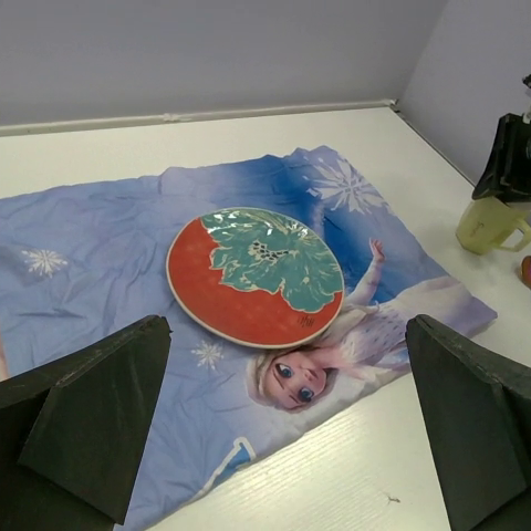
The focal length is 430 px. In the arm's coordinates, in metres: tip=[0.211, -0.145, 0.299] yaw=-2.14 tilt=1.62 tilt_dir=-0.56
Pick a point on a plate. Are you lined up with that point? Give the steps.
Plate: pixel (254, 274)
Going straight down, the gripper lands at: (205, 517)
Gap right in the image ≈ 0.021 m
Gap up in the image ≈ 0.265 m
Image right, in the arm's axes = (cos(yaw), sin(yaw)) = (cos(-2.14), sin(-2.14)) = (-0.539, -0.842)
Image up, in the arm's axes = (-sin(yaw), cos(yaw)) = (0.842, -0.539)
Move = gap right × image right + gap up × image up = 0.021 × (-0.539, -0.842) + 0.265 × (0.842, -0.539) = (0.212, -0.161) m
New position = tip + move = (0.211, -0.145) + (0.212, -0.161) = (0.423, -0.306) m
Length of the move = √(0.212² + (-0.161)²) = 0.266 m
Lined up (within 0.02 m)? 0.266 ≥ 0.02, so no
